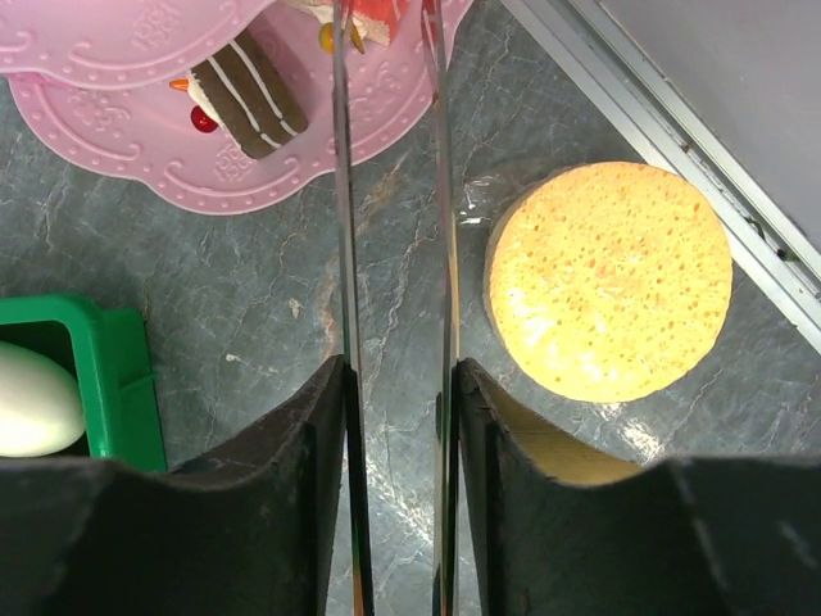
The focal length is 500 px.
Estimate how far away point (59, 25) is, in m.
0.151
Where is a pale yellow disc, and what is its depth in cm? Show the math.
Location: (608, 268)
Edges: (505, 342), (717, 220)
Apparent size = √((717 - 505)² + (342 - 220)²) = 245 px
Real size ≈ 10.5 cm
Distance = focal length · real size / apparent size = 500 · 10.5 / 245 = 21.4 cm
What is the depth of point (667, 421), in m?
0.268
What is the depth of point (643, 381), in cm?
22.7
